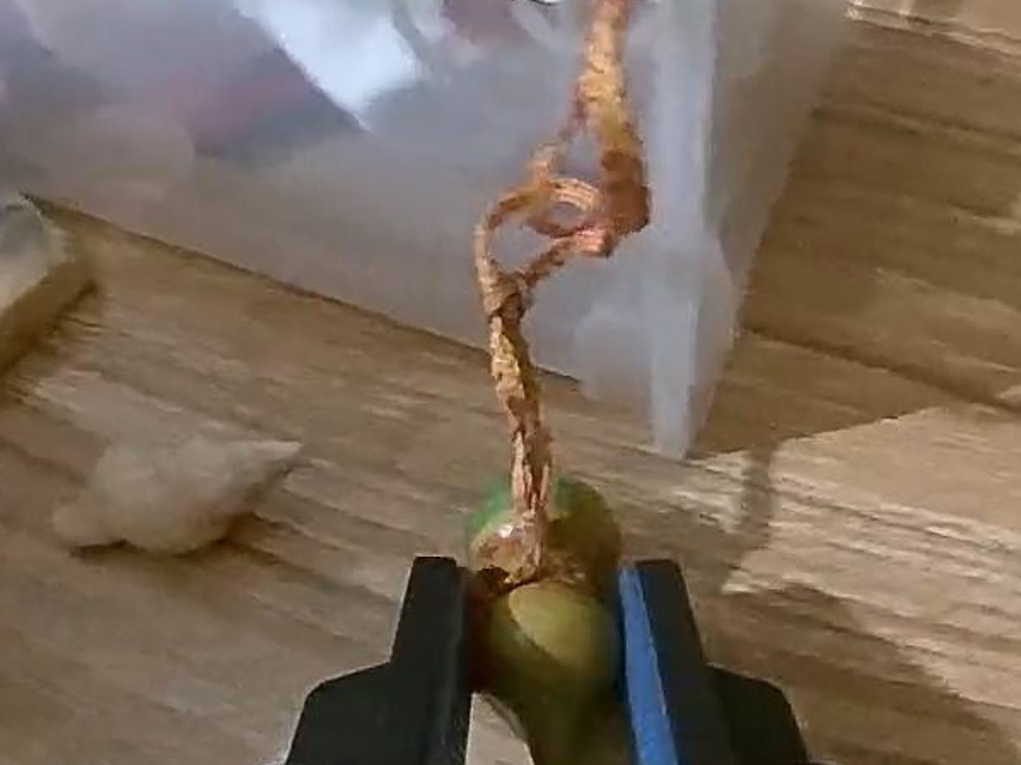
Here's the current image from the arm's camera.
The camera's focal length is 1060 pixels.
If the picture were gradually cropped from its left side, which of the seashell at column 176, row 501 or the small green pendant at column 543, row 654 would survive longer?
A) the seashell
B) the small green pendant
B
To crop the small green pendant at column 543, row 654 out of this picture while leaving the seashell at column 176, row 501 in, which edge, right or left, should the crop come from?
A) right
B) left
A
